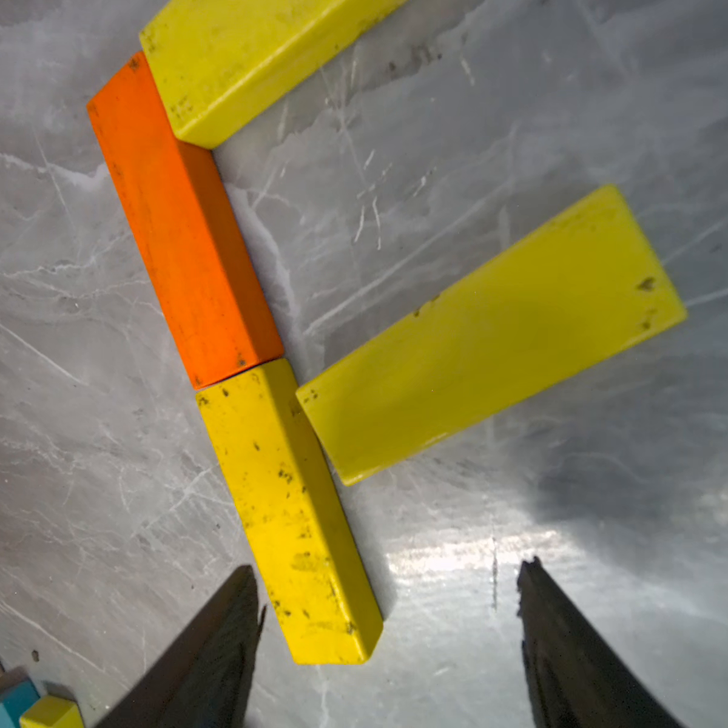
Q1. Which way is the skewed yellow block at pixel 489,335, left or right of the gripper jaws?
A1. right

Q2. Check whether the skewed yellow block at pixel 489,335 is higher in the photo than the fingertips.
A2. yes

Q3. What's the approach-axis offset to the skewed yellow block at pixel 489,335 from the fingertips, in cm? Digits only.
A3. 2

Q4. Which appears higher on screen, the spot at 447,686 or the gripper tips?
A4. the gripper tips

